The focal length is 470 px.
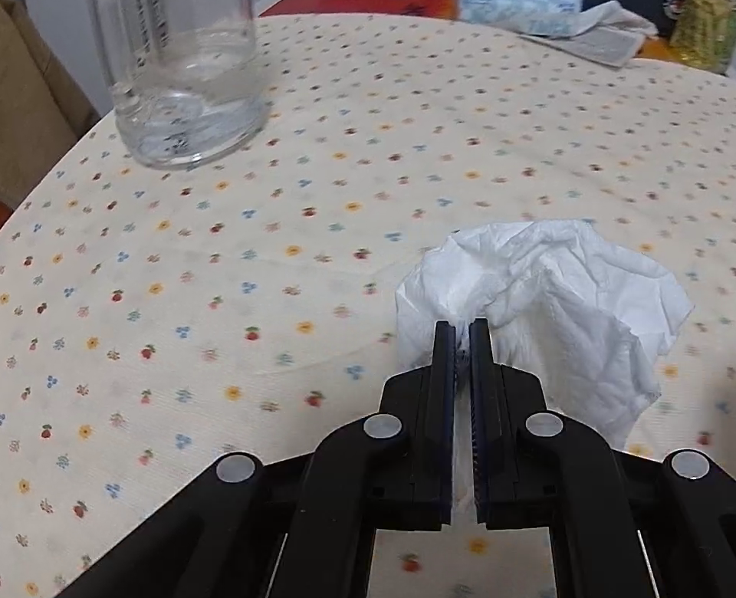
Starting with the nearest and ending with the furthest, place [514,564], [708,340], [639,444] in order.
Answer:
[514,564] < [639,444] < [708,340]

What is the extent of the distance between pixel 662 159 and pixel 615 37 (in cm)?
26.9

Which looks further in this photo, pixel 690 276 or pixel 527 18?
pixel 527 18

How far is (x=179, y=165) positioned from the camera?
30.2 centimetres

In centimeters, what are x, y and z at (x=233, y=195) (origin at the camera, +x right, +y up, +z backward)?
(-8.6, 6.2, -28.5)

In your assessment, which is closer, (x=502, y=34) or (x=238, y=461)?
(x=238, y=461)

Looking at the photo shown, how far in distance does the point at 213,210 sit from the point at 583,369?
0.769ft

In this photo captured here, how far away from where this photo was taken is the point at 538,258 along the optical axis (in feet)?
0.379

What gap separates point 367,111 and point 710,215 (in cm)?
26.7

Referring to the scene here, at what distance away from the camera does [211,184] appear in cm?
29.4

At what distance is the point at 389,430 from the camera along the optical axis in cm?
7.9

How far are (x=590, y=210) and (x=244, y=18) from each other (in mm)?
261

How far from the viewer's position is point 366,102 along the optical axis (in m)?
0.349

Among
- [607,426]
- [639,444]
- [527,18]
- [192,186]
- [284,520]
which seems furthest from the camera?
[527,18]

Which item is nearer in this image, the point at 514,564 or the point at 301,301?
the point at 514,564

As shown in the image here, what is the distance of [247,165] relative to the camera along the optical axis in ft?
1.001

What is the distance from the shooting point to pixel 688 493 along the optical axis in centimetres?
5.4

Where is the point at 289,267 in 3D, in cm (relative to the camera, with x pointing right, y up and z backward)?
(-4.2, 1.6, -24.9)

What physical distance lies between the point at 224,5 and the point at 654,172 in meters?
0.322

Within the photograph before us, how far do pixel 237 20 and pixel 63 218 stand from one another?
181 millimetres

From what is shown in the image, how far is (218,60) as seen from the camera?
10.60 inches

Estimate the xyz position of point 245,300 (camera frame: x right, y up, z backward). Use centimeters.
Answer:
(-6.3, -0.2, -23.6)

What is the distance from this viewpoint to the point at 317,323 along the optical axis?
22.6 cm
